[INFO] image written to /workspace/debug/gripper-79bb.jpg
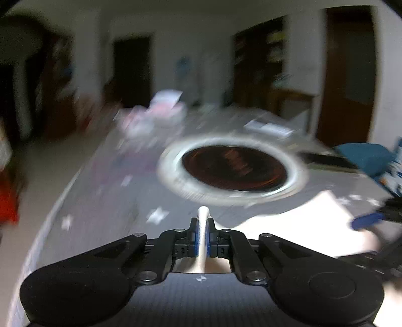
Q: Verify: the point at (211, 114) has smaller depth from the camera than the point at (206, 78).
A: yes
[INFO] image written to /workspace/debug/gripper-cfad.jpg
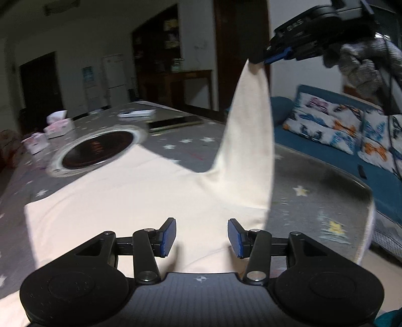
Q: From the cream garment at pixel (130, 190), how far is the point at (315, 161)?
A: approximately 0.35 meters
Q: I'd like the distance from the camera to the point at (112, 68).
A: approximately 3.47 meters
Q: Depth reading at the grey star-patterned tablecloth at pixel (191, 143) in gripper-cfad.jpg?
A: approximately 0.42 meters
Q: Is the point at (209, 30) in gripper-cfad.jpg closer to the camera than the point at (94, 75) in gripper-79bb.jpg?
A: yes
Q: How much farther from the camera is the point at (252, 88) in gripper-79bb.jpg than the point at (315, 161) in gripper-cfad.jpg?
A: 1.88 meters
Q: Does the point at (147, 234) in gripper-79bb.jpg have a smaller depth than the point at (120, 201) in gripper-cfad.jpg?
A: yes
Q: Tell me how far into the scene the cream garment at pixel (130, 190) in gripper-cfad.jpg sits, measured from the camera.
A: approximately 0.27 meters
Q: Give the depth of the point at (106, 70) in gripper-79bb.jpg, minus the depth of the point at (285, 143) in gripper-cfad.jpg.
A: 2.34 meters
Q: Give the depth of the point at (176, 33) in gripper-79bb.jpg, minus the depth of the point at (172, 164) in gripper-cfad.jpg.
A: 3.22 meters
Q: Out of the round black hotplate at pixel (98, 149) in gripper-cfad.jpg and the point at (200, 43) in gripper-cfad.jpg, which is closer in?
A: the round black hotplate at pixel (98, 149) in gripper-cfad.jpg
